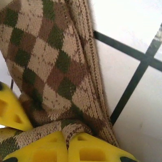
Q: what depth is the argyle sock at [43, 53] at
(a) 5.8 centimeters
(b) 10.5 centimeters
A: b
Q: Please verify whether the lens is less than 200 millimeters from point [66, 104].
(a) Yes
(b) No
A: a
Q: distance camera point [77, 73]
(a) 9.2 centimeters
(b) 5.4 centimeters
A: a
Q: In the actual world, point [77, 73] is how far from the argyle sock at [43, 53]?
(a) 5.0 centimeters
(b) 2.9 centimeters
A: b
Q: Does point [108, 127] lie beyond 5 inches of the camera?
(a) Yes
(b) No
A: b
